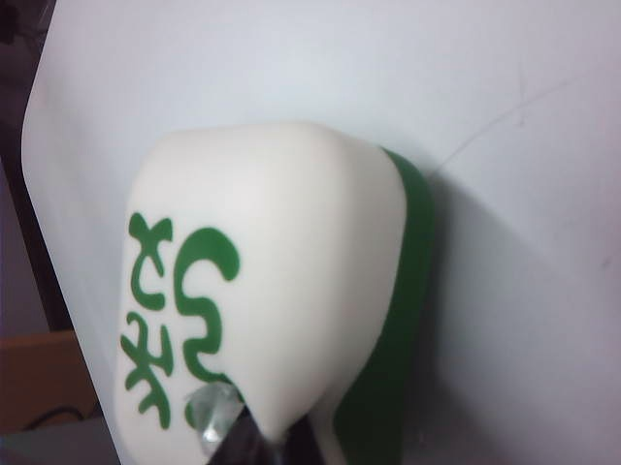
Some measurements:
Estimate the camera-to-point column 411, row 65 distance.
It's 0.139 metres away.

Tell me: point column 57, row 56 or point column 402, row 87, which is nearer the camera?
Point column 402, row 87 is closer.

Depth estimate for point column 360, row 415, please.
0.107 metres from the camera.

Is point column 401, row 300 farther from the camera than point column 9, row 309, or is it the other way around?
Point column 9, row 309, I'd say.

